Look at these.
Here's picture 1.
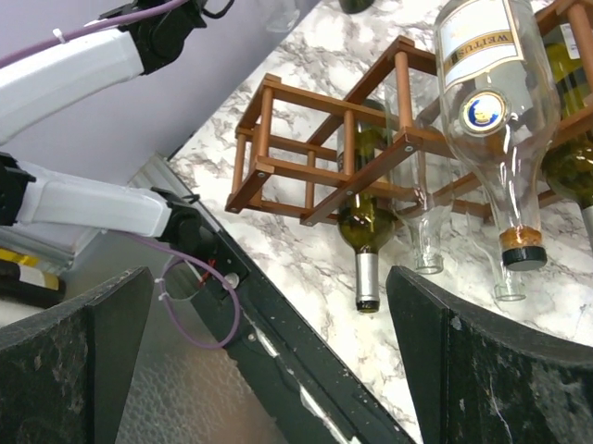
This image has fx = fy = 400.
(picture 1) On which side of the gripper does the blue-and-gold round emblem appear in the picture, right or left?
right
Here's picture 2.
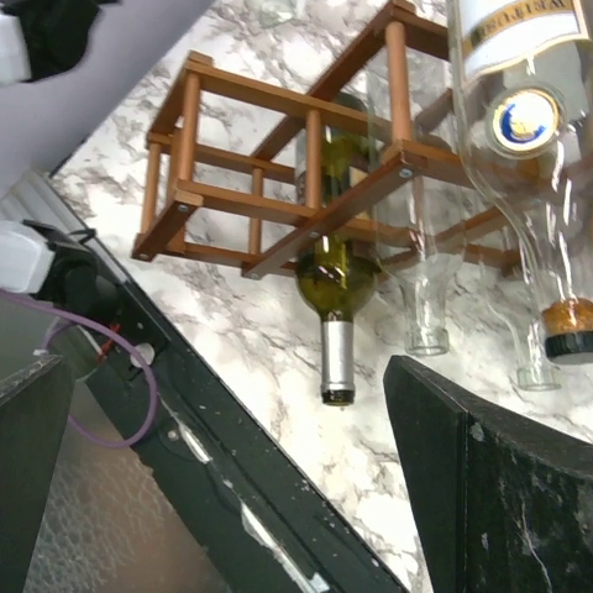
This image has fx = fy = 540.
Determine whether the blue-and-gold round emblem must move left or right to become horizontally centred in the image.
left
